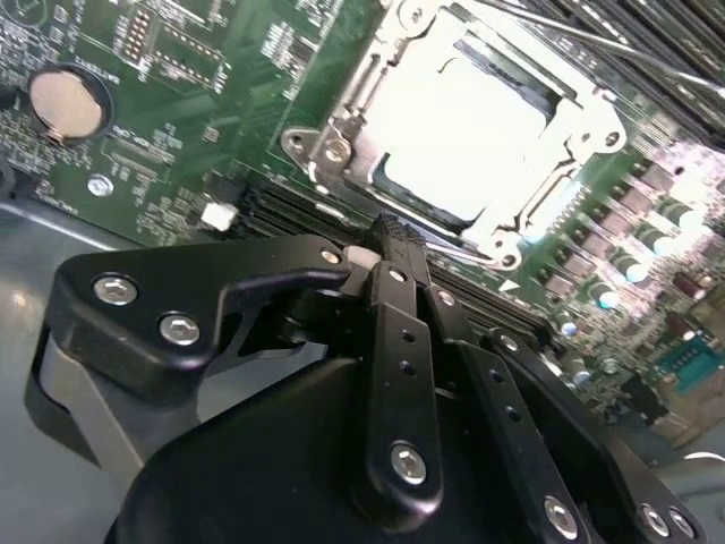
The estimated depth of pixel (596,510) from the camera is 8.3 cm.
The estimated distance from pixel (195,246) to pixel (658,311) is 19.8 cm.
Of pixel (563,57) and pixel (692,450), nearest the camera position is pixel (563,57).
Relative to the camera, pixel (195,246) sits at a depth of 9.0 cm.
